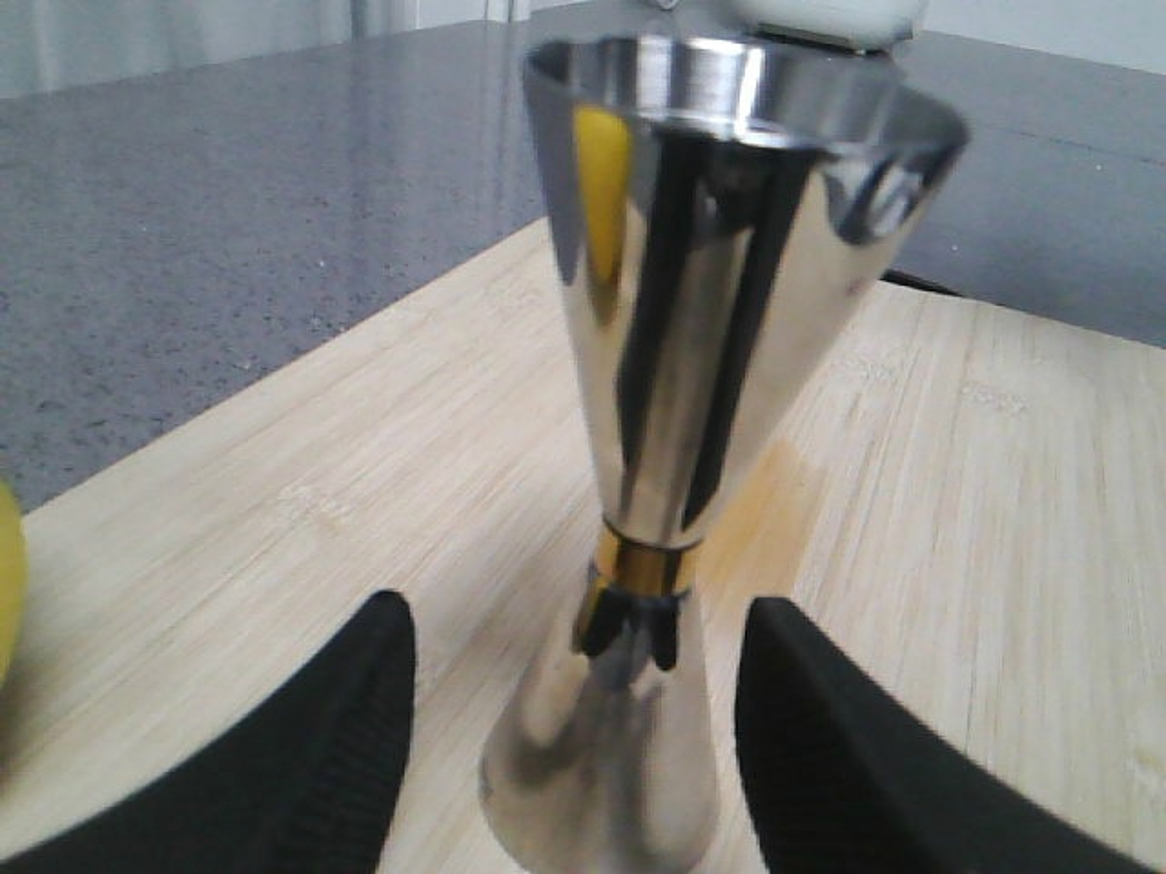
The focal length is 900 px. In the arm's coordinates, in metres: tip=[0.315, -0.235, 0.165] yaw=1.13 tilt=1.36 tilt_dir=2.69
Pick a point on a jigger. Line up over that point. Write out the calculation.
Jigger: at (735, 182)
Going straight down, the gripper lands at: (581, 654)
Error right in the image ≈ 0.008 m
Error up in the image ≈ -0.004 m
Image right, in the arm's axes = (cos(yaw), sin(yaw)) = (cos(1.13), sin(1.13)) = (0.427, 0.904)
Image up, in the arm's axes = (-sin(yaw), cos(yaw)) = (-0.904, 0.427)
Move = error right * image right + error up * image up = 0.008 * (0.427, 0.904) + (-0.004) * (-0.904, 0.427) = (0.007, 0.006) m
Target = tip + move = (0.315, -0.235) + (0.007, 0.006) = (0.322, -0.229) m
Distance to move = sqrt(0.007^2 + 0.006^2) = 0.009 m
Lined up already (within 0.02 m)? 0.009 < 0.02, so yes
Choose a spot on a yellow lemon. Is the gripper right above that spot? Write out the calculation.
Yellow lemon: at (13, 563)
Going straight down, the gripper lands at: (581, 654)
Error right in the image ≈ -0.088 m
Error up in the image ≈ 0.027 m
Image right, in the arm's axes = (cos(yaw), sin(yaw)) = (cos(1.13), sin(1.13)) = (0.427, 0.904)
Image up, in the arm's axes = (-sin(yaw), cos(yaw)) = (-0.904, 0.427)
Move = error right * image right + error up * image up = -0.088 * (0.427, 0.904) + 0.027 * (-0.904, 0.427) = (-0.062, -0.068) m
Target = tip + move = (0.315, -0.235) + (-0.062, -0.068) = (0.253, -0.303) m
Distance to move = sqrt((-0.062)^2 + (-0.068)^2) = 0.092 m
Lined up (within 0.02 m)? 0.092 >= 0.02, so no
